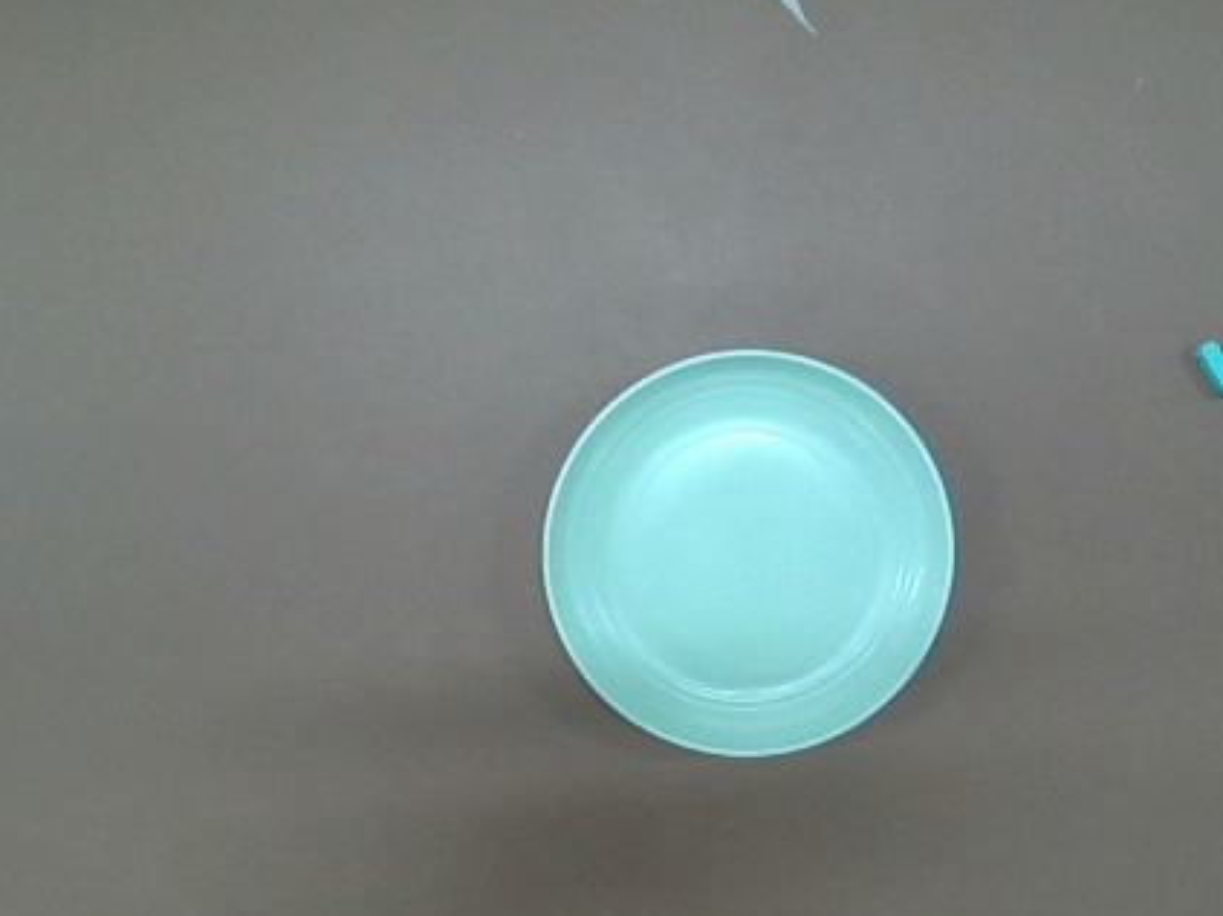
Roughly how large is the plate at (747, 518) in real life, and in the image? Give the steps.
Physical size ≈ 19.6 cm
Opposite edges: (545, 553), (952, 553)
Apparent size = 952 - 545 = 407 px
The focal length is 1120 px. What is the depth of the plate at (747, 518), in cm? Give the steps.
Distance from the camera = focal length * physical size / apparent size = 1120 * 19.6 / 407 = 53.9 cm
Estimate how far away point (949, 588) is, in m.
0.538
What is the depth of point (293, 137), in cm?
54.3
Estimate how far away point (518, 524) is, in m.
0.564
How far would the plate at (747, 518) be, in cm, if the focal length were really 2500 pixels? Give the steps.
Distance from the camera = focal length * physical size / apparent size = 2500 * 19.6 / 407 = 120.4 cm
